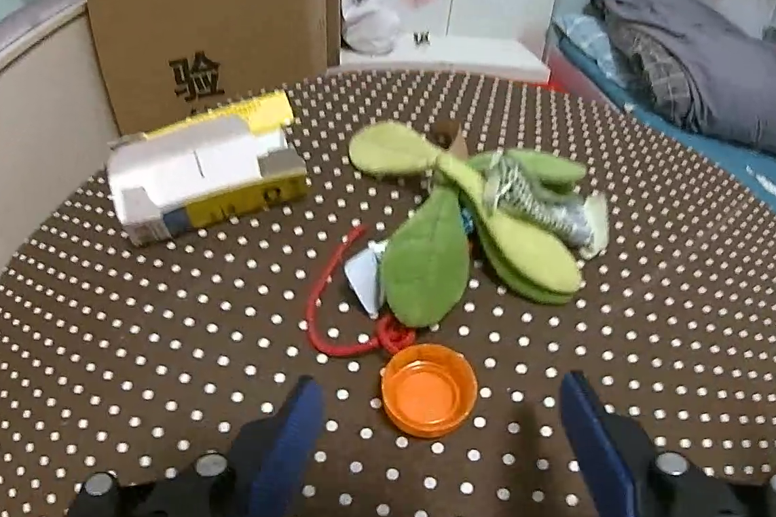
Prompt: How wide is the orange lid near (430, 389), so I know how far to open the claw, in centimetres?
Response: I'd put it at 3.2 centimetres.

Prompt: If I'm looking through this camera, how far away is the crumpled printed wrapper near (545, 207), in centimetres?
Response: 18.0 centimetres.

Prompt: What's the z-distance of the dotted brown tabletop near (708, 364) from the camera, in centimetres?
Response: It's roughly 15.6 centimetres from the lens.

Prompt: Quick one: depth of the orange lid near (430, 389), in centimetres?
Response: Roughly 13.8 centimetres.

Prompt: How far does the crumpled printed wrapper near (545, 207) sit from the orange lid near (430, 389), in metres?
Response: Close to 0.094 metres.

